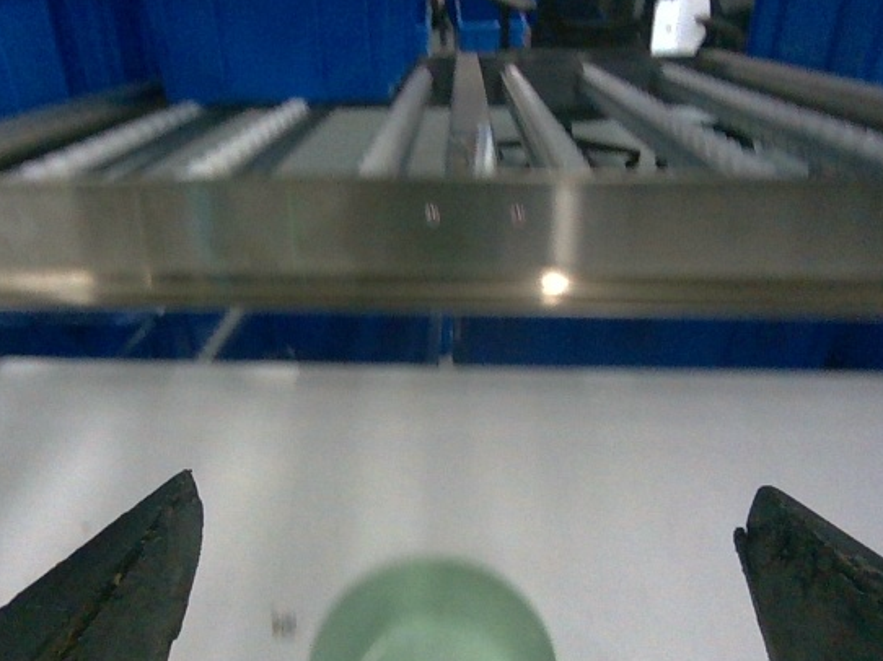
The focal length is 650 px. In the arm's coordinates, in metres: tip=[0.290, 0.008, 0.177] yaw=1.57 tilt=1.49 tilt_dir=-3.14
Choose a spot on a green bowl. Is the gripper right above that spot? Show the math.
Green bowl: at (432, 650)
Where the gripper would land: below the picture
Error right in the picture ≈ -0.010 m
Error up in the picture ≈ 0.127 m
Picture right, in the arm's axes = (cos(yaw), sin(yaw)) = (cos(1.57), sin(1.57)) = (0.001, 1.000)
Picture up, in the arm's axes = (-sin(yaw), cos(yaw)) = (-1.000, 0.001)
Move = error right × picture right + error up × picture up = -0.010 × (0.001, 1.000) + 0.127 × (-1.000, 0.001) = (-0.127, -0.010) m
Target = tip + move = (0.290, 0.008) + (-0.127, -0.010) = (0.163, -0.002) m
Distance to move = √((-0.127)² + (-0.010)²) = 0.127 m
Lined up (within 0.02 m)? 0.127 ≥ 0.02, so no
